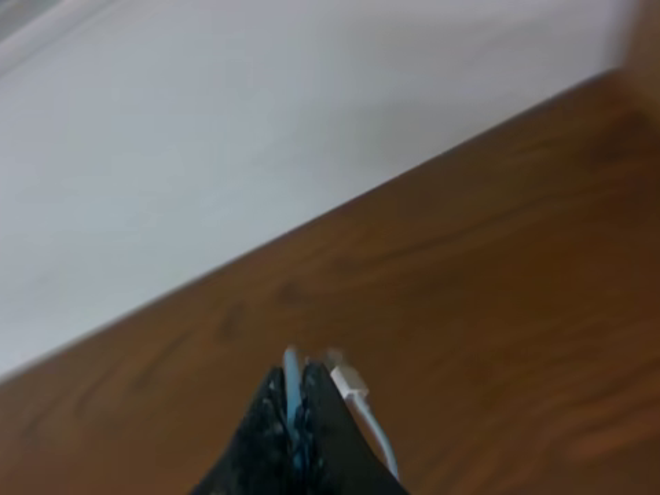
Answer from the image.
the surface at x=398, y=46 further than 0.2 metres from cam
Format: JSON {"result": true}
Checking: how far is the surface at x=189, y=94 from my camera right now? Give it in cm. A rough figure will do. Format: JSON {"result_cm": 38}
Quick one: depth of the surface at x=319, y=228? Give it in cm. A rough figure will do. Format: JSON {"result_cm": 59}
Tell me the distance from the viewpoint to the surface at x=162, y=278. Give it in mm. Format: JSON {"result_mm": 571}
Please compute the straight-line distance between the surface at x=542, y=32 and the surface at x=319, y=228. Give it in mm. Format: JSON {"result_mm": 327}
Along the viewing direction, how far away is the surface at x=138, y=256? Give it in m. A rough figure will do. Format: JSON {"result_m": 0.52}
